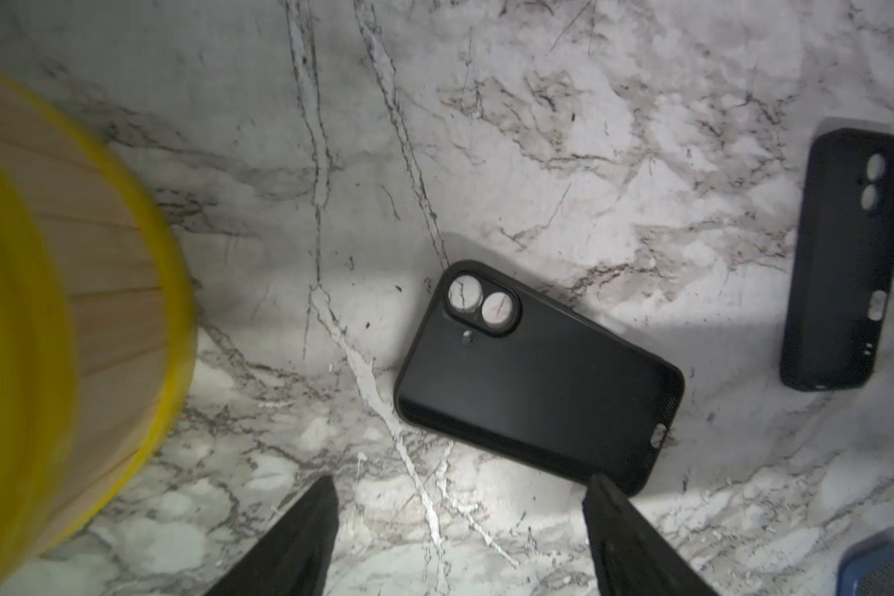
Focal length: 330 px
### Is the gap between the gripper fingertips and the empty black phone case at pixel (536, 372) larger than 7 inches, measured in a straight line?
no

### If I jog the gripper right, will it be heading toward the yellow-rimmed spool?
no

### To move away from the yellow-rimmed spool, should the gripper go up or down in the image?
down

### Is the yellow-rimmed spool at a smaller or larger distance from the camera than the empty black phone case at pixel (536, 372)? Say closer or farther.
closer

